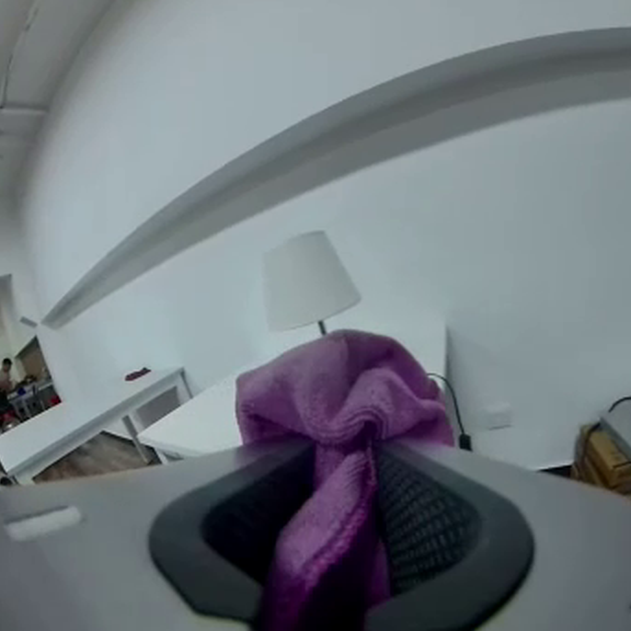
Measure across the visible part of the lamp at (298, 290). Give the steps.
Actual size: about 17.5 cm
Edges: (267, 308), (343, 266)
Size in pixels = sqrt((343 - 267)^2 + (308 - 266)^2) = 87 px
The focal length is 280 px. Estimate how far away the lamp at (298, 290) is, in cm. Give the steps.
Depth = focal length * actual size / size in pixels = 280 * 17.5 / 87 = 56.3 cm
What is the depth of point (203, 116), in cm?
81.2
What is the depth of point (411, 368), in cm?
11.1
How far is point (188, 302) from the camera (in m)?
1.220
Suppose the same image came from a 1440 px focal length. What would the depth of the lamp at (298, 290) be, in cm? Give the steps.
Depth = focal length * actual size / size in pixels = 1440 * 17.5 / 87 = 289.7 cm
